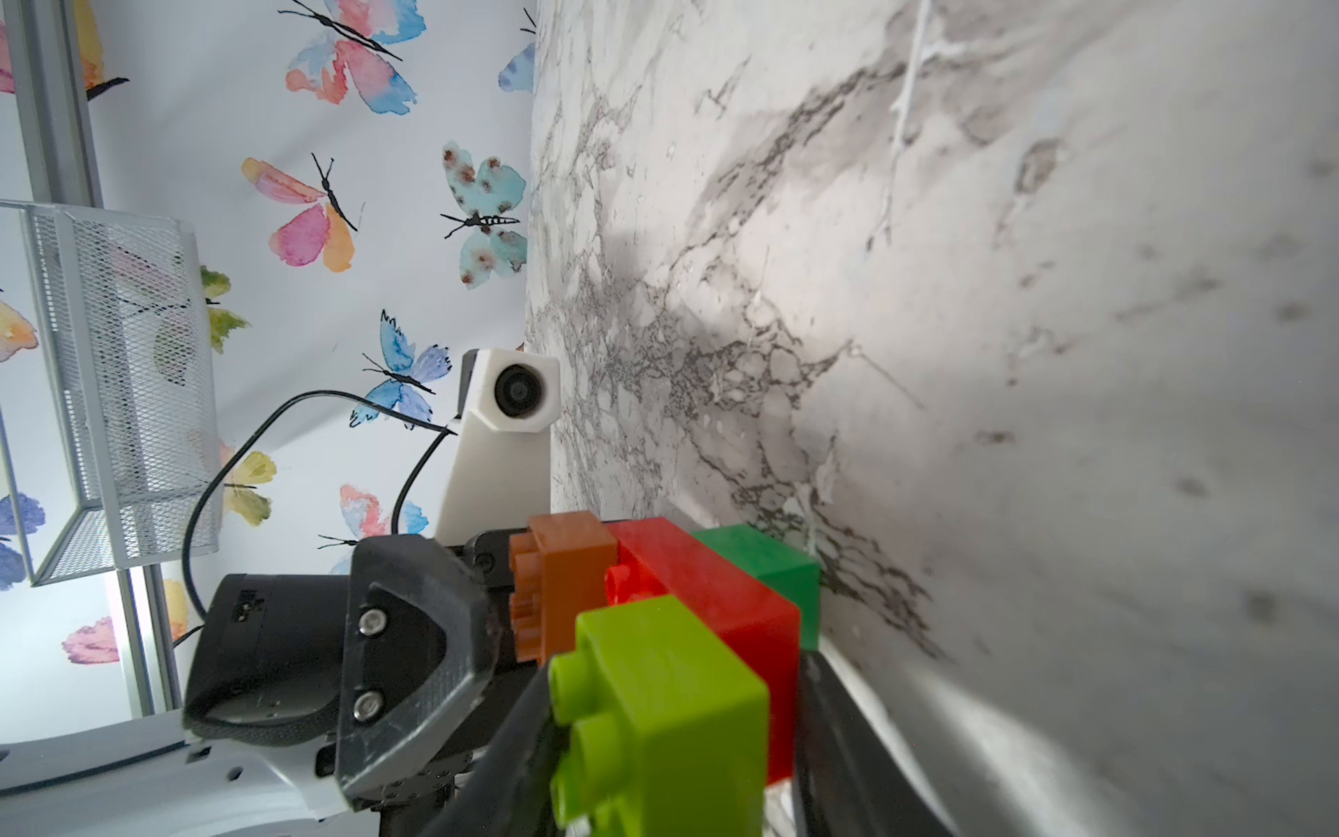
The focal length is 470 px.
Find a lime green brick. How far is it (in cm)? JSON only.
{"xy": [662, 704], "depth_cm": 6.3}
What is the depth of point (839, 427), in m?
0.104
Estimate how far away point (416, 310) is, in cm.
60.5
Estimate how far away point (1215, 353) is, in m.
0.053
